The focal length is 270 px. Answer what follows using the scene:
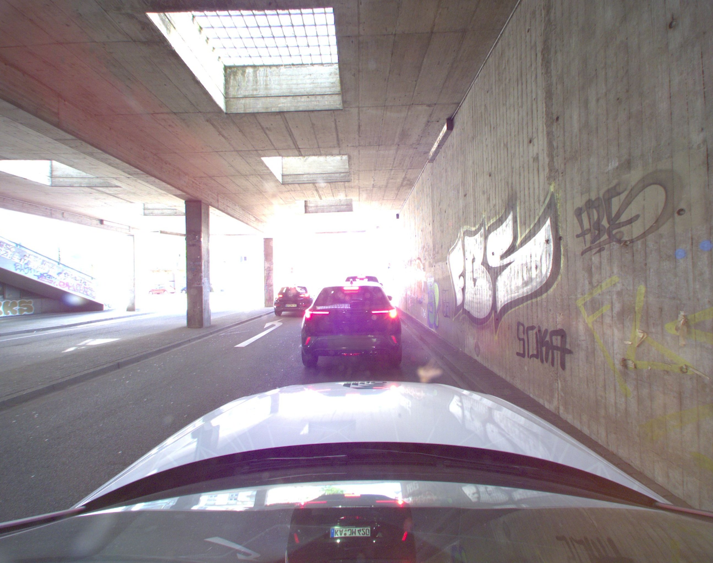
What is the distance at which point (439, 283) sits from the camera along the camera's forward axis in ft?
22.5

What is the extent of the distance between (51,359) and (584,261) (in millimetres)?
8657

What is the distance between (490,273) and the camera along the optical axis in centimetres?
415

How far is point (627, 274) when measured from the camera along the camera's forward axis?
6.74 feet

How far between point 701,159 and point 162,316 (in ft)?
56.0

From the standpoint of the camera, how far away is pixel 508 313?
3.71 metres

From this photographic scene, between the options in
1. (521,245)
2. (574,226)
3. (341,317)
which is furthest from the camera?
(341,317)

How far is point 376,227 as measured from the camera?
654 inches

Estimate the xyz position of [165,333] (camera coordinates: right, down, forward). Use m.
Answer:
(-5.63, 1.50, 7.66)

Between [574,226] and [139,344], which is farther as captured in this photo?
[139,344]

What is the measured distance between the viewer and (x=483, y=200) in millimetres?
4389

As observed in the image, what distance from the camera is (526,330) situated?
3298mm

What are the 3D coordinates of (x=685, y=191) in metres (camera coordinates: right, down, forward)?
(2.05, -0.55, 1.69)

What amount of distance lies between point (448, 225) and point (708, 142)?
182 inches

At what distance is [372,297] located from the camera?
180 inches

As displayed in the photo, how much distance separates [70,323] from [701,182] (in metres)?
17.9

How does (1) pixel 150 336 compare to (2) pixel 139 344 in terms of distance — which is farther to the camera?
(1) pixel 150 336

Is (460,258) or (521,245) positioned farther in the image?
(460,258)

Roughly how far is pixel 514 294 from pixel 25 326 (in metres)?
16.9

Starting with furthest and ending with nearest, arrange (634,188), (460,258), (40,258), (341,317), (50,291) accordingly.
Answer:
(50,291)
(40,258)
(460,258)
(341,317)
(634,188)

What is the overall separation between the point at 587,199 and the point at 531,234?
0.79m

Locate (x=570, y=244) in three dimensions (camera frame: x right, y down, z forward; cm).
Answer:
(204, -34, 261)

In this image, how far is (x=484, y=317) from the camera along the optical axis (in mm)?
4424
